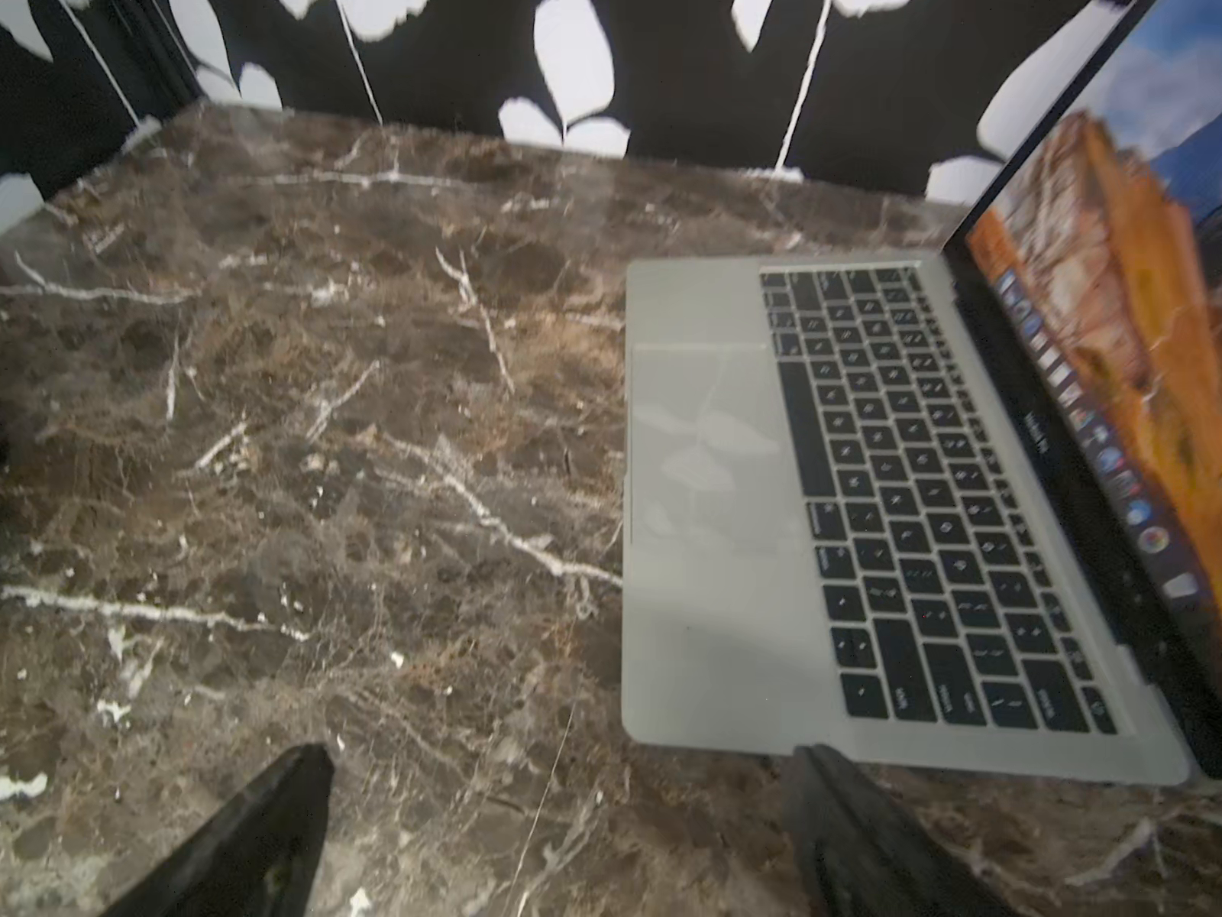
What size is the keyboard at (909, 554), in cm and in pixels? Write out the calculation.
Real size ≈ 27.3 cm
Edge pixels: (786, 271), (985, 728)
Size in pixels = √((985 − 786)² + (728 − 271)²) = 498 px
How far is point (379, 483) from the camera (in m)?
0.31
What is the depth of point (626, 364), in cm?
32.9
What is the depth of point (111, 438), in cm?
34.9
